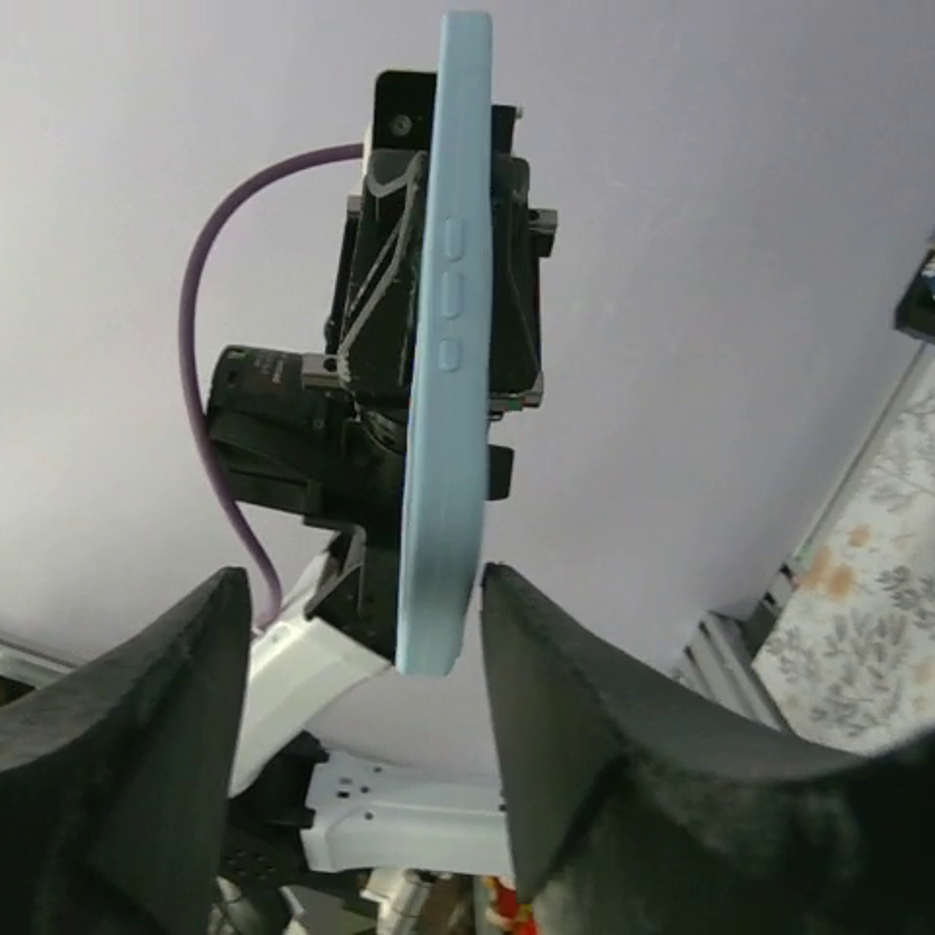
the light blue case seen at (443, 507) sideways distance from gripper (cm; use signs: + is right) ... +1.3
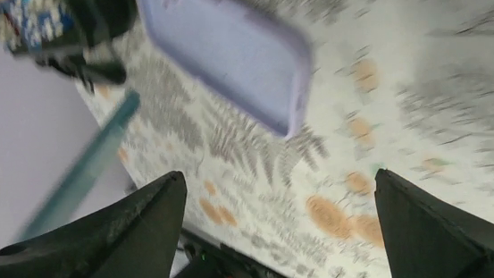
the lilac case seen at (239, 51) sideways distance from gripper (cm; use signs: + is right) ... -2.6
